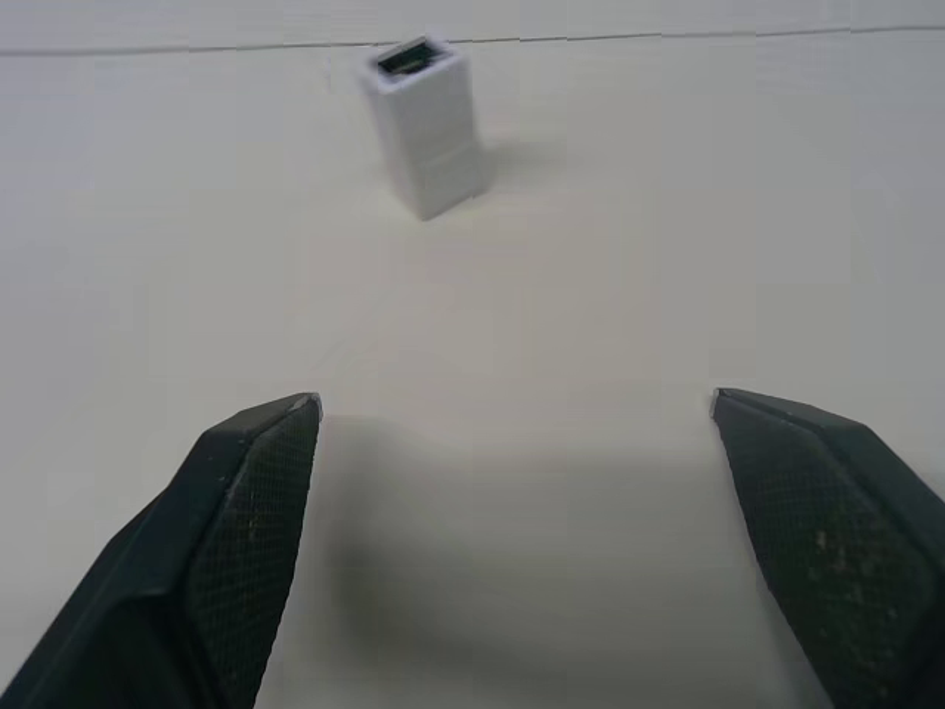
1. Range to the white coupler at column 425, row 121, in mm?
119 millimeters.
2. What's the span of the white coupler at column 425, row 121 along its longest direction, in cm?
3.7 centimeters.
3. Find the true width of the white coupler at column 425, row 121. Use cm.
2.1 centimeters.
